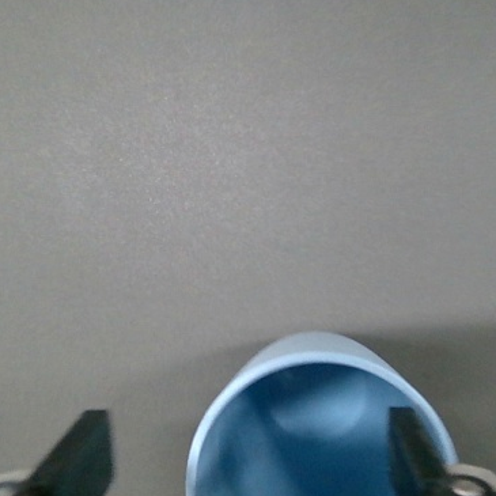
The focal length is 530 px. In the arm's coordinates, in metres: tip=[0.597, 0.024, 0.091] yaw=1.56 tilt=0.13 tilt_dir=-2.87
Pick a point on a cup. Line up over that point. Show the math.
Cup: pixel (287, 466)
Spot straight below the gripper: (265, 398)
Offset right in the image ≈ 0.010 m
Offset up in the image ≈ -0.020 m
Image right, in the arm's axes = (cos(yaw), sin(yaw)) = (cos(1.56), sin(1.56)) = (0.011, 1.000)
Image up, in the arm's axes = (-sin(yaw), cos(yaw)) = (-1.000, 0.011)
Move = offset right · image right + offset up · image up = 0.010 · (0.011, 1.000) + (-0.020) · (-1.000, 0.011) = (0.020, 0.010) m
New position = tip + move = (0.597, 0.024) + (0.020, 0.010) = (0.617, 0.034) m
Distance to move = √(0.020² + 0.010²) = 0.022 m
Lined up to begin with (within 0.02 m)? 0.022 ≥ 0.02, so no
